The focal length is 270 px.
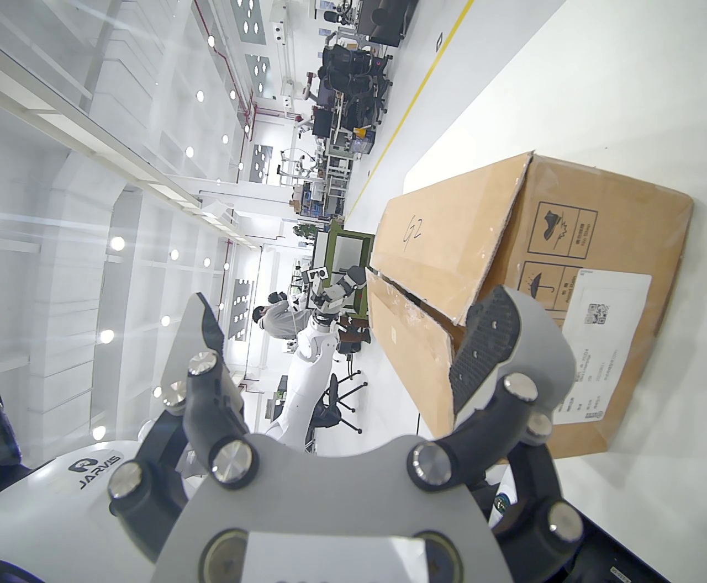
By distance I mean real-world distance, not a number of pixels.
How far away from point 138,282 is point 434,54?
5.623 metres

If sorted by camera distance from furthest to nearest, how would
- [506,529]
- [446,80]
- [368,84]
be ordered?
[368,84]
[446,80]
[506,529]

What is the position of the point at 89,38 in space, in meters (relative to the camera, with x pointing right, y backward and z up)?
(-3.419, -3.038, 3.238)

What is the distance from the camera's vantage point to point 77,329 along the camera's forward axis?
3.793 meters

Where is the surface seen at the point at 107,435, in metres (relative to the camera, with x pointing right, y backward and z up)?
(-4.079, -4.214, -2.676)

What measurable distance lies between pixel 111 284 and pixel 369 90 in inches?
203.51

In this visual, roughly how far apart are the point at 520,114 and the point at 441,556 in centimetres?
50.8

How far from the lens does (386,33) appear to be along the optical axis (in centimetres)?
305.3

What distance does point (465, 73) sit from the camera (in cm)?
177.3

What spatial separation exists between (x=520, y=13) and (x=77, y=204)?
5.484 m

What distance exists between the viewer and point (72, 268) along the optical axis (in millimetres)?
3664

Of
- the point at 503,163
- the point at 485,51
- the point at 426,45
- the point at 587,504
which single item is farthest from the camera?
the point at 426,45

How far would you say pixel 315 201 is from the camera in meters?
6.210

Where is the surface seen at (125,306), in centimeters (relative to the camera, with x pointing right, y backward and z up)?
(-385.4, -446.1, -46.7)

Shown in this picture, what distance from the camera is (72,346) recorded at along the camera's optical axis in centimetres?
372.2

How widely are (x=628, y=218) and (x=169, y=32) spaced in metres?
6.538

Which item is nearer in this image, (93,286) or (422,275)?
(422,275)

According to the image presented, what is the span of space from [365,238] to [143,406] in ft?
18.402

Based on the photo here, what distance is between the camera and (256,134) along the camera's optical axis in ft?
21.603

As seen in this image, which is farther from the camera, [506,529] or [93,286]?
[93,286]

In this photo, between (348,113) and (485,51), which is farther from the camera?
(348,113)

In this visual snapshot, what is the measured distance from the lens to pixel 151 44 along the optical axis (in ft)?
12.634

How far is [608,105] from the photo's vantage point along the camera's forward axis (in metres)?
0.241
